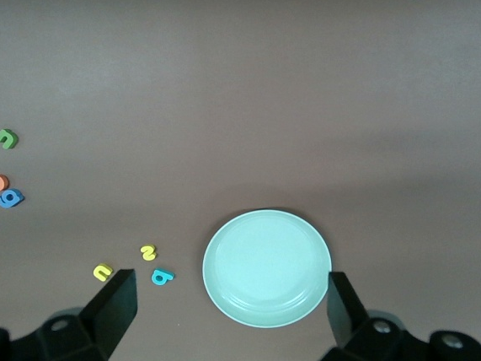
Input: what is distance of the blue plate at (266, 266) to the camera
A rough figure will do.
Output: 20 inches from the camera.
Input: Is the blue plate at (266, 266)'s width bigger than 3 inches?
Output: yes
